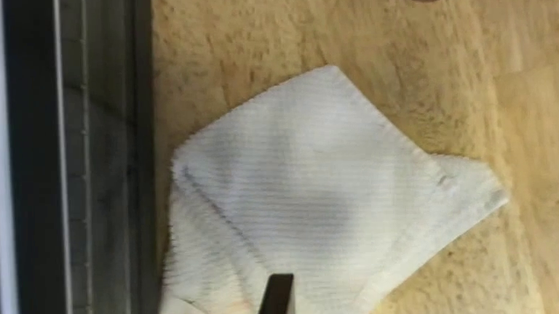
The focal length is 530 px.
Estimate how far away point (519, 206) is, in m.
0.40
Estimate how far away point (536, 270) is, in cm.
40.5
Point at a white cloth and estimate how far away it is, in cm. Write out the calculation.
Pixel: (315, 198)
Endpoints: (210, 124), (381, 298)
Size in the image = √((381 - 210)² + (298 - 124)²) = 244 px
Actual size ≈ 17.4 cm
Distance = focal length · actual size / size in the image = 530 · 17.4 / 244 = 37.8 cm
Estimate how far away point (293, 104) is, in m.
0.37
